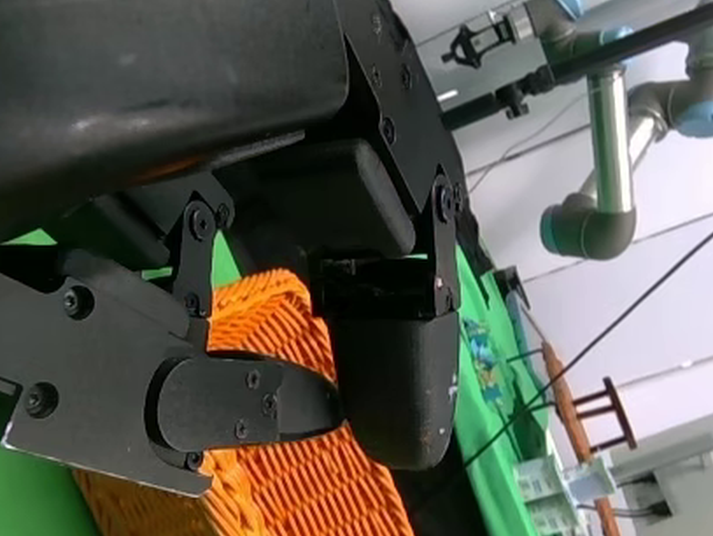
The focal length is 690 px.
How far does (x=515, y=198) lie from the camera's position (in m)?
1.884

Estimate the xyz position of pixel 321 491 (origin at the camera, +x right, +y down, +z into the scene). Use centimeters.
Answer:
(-2.3, 14.5, 44.0)

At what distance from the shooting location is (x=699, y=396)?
1.874 metres

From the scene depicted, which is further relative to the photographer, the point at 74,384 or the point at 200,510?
the point at 200,510

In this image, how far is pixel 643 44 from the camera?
2.545 ft

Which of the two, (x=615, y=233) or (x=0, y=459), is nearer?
(x=0, y=459)

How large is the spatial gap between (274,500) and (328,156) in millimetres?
369

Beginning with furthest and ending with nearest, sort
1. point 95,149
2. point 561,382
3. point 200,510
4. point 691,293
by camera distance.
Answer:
point 691,293, point 561,382, point 200,510, point 95,149

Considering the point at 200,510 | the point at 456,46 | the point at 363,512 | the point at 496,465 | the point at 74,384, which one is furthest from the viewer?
the point at 456,46

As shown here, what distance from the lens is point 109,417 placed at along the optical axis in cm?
9.5

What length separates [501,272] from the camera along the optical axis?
1.671 meters

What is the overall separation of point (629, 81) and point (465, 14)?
17.44 inches

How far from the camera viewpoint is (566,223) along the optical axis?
1494 millimetres

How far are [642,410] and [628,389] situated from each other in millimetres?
77

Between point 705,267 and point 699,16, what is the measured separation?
124.7 cm

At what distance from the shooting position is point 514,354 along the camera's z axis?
1.366 metres

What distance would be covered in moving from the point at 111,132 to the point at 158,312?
5.0 centimetres

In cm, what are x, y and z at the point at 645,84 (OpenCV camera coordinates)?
(66.2, -41.8, 158.3)

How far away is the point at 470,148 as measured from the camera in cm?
186.5

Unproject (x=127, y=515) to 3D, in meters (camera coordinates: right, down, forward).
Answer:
(-0.102, 0.110, 0.301)

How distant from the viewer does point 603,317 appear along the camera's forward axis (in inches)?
76.39

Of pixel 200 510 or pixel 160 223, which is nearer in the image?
pixel 160 223

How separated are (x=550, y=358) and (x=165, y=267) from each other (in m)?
1.145
